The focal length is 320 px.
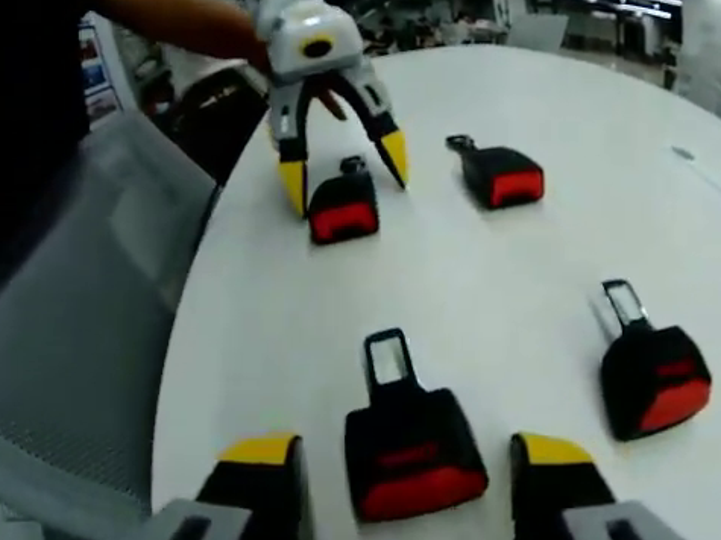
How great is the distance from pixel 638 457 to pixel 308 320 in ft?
0.634

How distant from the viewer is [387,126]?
256 mm

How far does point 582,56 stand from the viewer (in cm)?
342.3

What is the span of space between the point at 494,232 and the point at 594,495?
180mm

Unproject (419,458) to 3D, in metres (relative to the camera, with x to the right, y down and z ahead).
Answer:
(0.019, 0.062, 0.091)

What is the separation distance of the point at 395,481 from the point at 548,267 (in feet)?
0.497

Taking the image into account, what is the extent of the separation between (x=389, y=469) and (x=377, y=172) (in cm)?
27.7

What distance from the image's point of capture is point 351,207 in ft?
0.727

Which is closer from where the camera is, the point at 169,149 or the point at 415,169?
the point at 415,169

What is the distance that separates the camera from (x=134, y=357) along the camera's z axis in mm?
197

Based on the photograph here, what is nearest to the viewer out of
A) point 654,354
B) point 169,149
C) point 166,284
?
point 654,354

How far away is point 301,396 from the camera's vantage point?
0.154 metres

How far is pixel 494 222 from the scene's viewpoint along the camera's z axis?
214 mm

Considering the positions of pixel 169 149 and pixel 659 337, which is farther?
pixel 169 149

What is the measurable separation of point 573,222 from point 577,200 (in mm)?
33

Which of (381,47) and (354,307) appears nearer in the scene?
(354,307)

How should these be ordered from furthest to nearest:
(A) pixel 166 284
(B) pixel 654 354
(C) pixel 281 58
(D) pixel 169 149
(D) pixel 169 149 > (A) pixel 166 284 > (C) pixel 281 58 > (B) pixel 654 354

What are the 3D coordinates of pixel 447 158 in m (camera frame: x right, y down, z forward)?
(0.085, -0.115, 0.304)

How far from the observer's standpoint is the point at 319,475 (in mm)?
121

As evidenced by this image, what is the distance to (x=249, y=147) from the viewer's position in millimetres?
540

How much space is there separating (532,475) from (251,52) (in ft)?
1.301

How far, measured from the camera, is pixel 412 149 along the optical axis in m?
0.338

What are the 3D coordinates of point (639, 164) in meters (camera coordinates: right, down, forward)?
(0.295, -0.125, 0.234)
